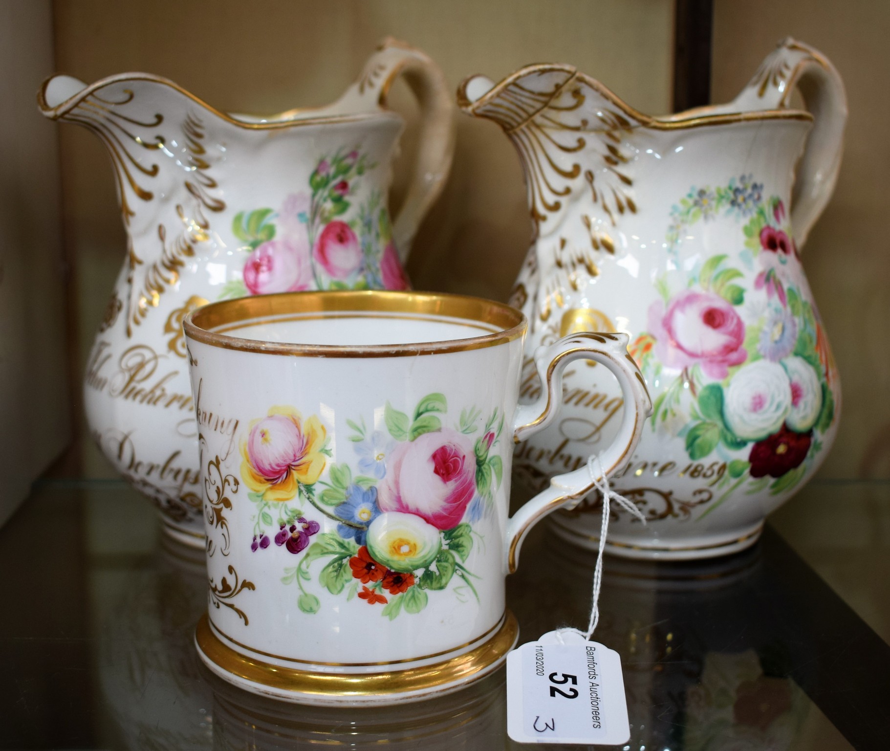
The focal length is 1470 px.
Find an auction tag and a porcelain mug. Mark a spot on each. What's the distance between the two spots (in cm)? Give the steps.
Auction tag: at (566, 692), depth ≈ 42.1 cm
Porcelain mug: at (373, 484), depth ≈ 41.0 cm
Difference across the image ≈ 8.1 cm
Depth difference = 42.1 - 41.0 = 1.1 cm
Total distance = √(difference across the image² + depth difference²) = √(8.1² + 1.1²) = 8.2 cm
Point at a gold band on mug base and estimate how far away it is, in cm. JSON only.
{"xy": [355, 682], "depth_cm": 42.3}
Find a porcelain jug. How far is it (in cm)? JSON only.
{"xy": [679, 289], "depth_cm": 49.7}
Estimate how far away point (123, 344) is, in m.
0.519
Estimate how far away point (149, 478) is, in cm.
51.8
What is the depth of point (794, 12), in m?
0.615
